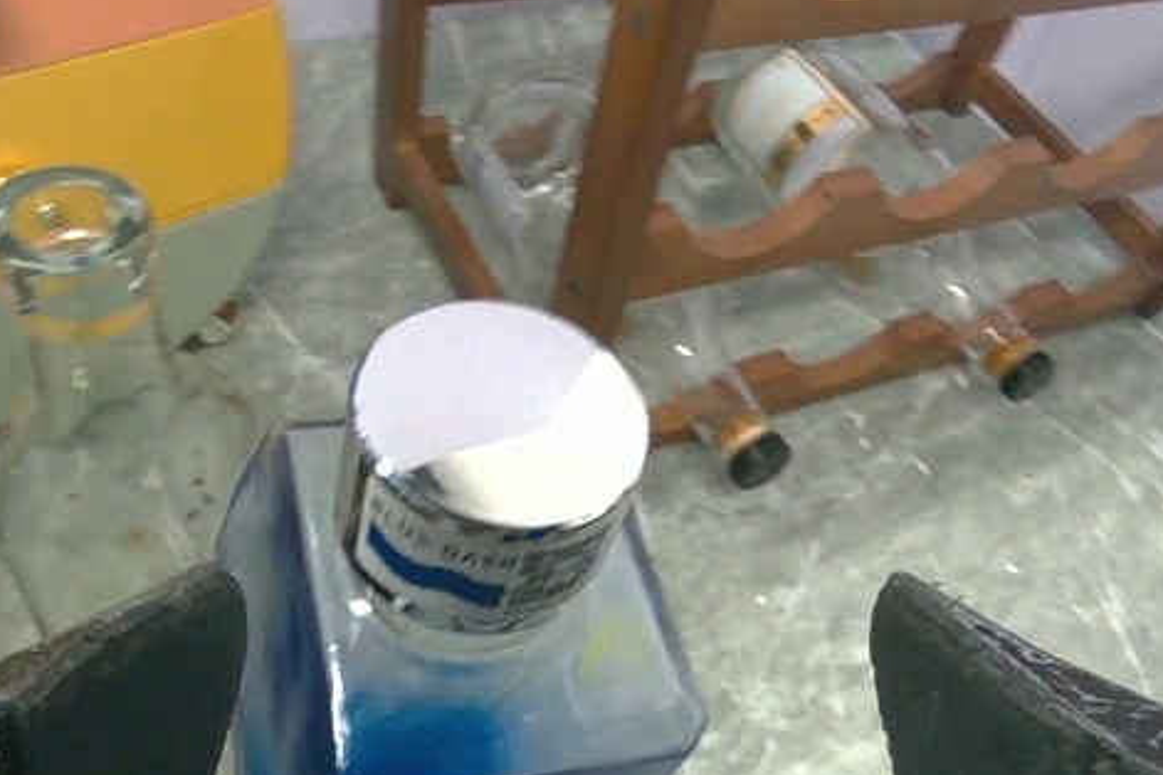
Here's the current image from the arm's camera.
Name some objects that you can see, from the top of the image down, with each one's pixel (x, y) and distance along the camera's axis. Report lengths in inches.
clear glass bottle: [793, 117], 23.1 in
clear glass bottle: [519, 144], 22.5 in

